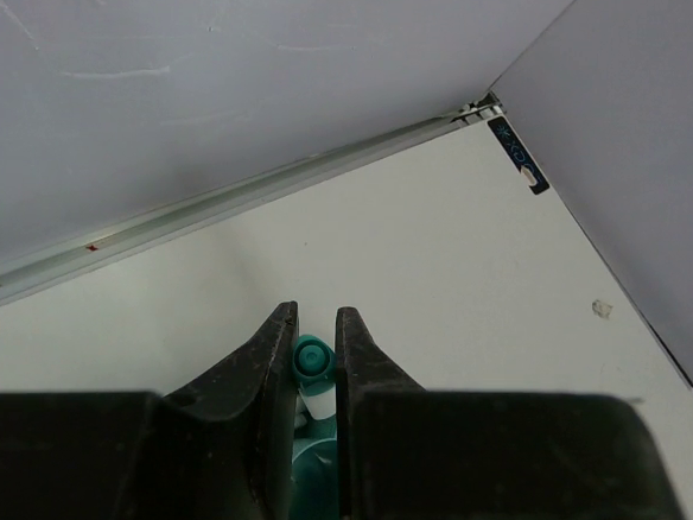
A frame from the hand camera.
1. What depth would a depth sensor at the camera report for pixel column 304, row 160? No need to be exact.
0.50 m
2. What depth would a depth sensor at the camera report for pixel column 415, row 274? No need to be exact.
0.46 m
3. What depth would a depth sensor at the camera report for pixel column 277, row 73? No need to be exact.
0.34 m
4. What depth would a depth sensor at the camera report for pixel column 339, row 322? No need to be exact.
0.13 m
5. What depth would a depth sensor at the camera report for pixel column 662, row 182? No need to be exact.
0.52 m
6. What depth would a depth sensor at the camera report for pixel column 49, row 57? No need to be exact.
0.22 m
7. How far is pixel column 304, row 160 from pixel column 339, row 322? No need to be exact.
0.39 m
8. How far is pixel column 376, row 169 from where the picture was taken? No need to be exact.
0.49 m
